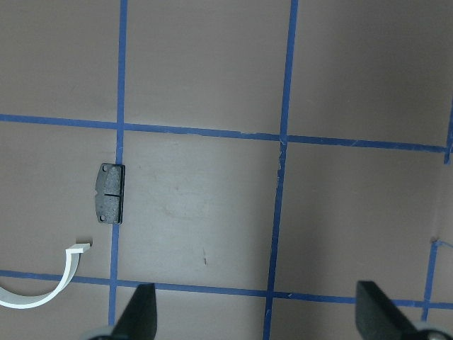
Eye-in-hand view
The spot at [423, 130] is 0 centimeters above the table.
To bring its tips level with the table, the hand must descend 33 centimeters.
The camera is 49 centimeters above the table.
